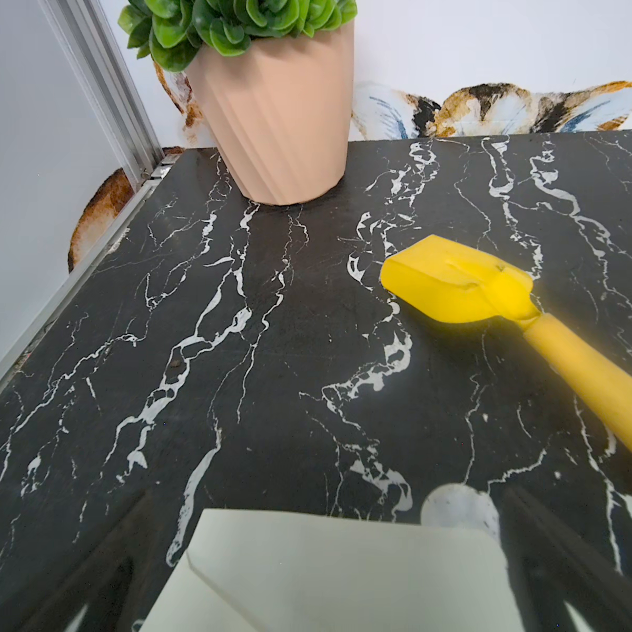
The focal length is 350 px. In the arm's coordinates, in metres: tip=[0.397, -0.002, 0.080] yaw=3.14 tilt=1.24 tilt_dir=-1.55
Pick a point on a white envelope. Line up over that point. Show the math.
White envelope: pixel (275, 571)
Going straight down, the gripper lands at: (344, 564)
Gap right in the image ~ -0.029 m
Gap up in the image ~ -0.001 m
Image right, in the arm's axes = (cos(yaw), sin(yaw)) = (cos(3.14), sin(3.14)) = (-1.000, 0.002)
Image up, in the arm's axes = (-sin(yaw), cos(yaw)) = (-0.002, -1.000)
Move = gap right * image right + gap up * image up = -0.029 * (-1.000, 0.002) + (-0.001) * (-0.002, -1.000) = (0.029, 0.001) m
Goal = tip + move = (0.397, -0.002) + (0.029, 0.001) = (0.426, -0.001) m
Length of the move = sqrt(0.029**2 + 0.001**2) = 0.029 m
Lined up before the move (within 0.02 m)? 0.029 >= 0.02, so no
